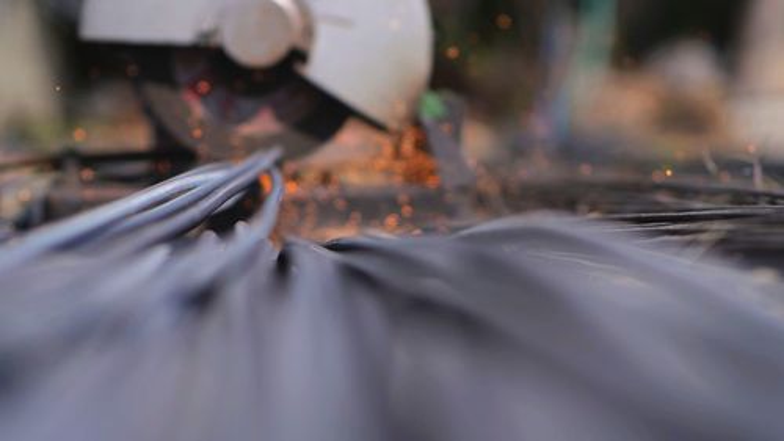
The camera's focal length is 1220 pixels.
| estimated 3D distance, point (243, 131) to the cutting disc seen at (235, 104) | 3.4 cm |
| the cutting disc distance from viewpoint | 147.1 cm |
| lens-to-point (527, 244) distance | 85.6 cm |
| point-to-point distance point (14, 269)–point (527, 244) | 34.5 cm |
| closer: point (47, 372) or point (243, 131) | Point (47, 372) |
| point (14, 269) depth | 76.2 cm |
